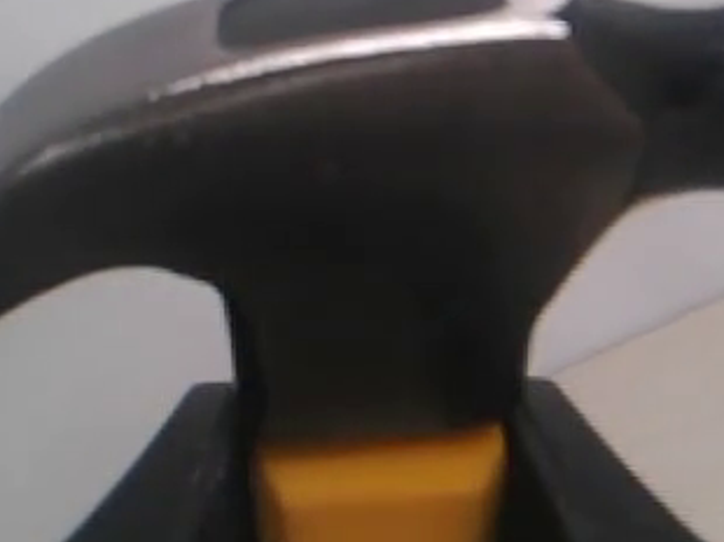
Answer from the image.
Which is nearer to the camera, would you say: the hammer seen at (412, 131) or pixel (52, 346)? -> hammer seen at (412, 131)
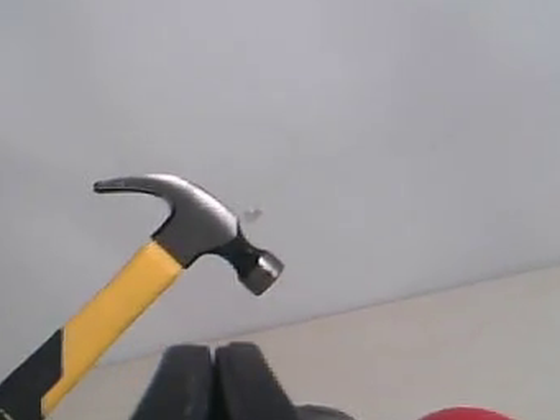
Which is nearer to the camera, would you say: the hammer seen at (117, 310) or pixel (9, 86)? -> hammer seen at (117, 310)
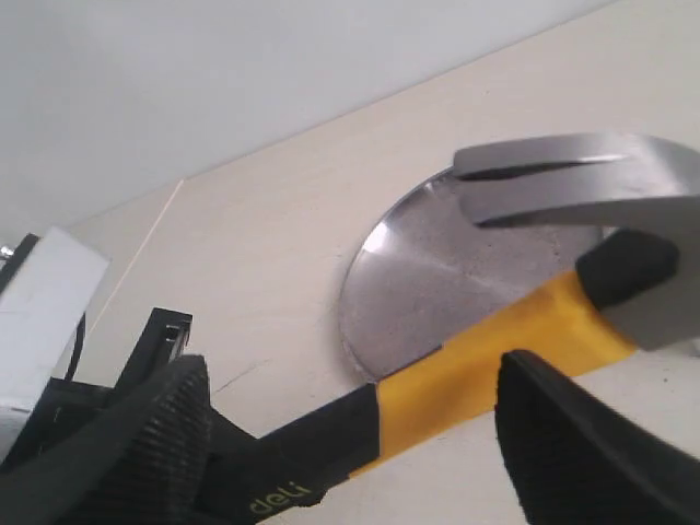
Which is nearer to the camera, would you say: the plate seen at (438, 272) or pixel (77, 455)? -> pixel (77, 455)
